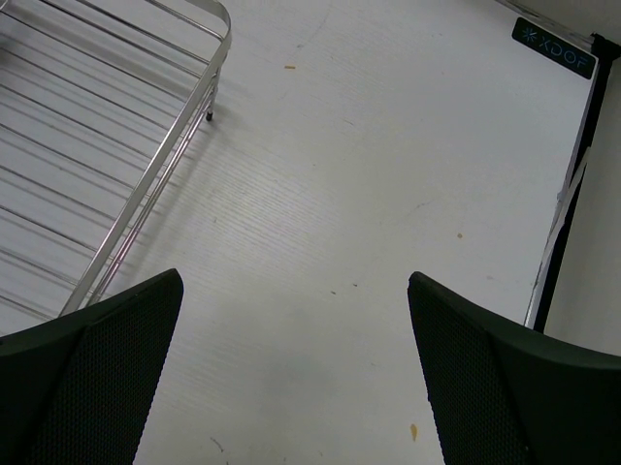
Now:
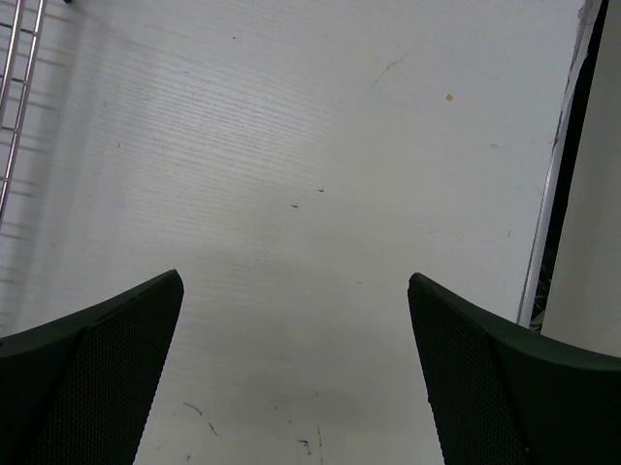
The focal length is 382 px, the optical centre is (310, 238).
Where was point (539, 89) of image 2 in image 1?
[526, 242]
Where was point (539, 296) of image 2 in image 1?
hidden
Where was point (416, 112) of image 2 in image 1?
[434, 242]
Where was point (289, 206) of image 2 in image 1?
[329, 292]
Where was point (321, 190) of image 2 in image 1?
[355, 284]
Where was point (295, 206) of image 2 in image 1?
[333, 293]
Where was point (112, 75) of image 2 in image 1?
[224, 172]
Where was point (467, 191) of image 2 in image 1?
hidden
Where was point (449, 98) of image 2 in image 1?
[460, 236]
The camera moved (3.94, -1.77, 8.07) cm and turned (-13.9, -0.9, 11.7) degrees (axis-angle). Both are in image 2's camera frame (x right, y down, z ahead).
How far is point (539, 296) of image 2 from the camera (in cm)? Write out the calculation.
Match in image 1: hidden, so can't triangulate
Estimated depth ≈ 30.6 cm
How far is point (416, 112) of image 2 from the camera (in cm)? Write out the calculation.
Match in image 1: (434, 242)
Lens distortion: small
Without the rotation = (434, 242) rotated by (13.9, 0.9, -11.7) degrees = (434, 121)
Shift in x = 434 - 416 = 18 px
Pixels from centre = 434 - 310 = 124 px
Depth = (focal length × move right - pixels from centre × move ahead) / shift = (382 × 3.94 - 124 × 8.07) / 18 = (1505.08 - 1000.68) / 18 = 504.4 / 18 = 28.0 cm
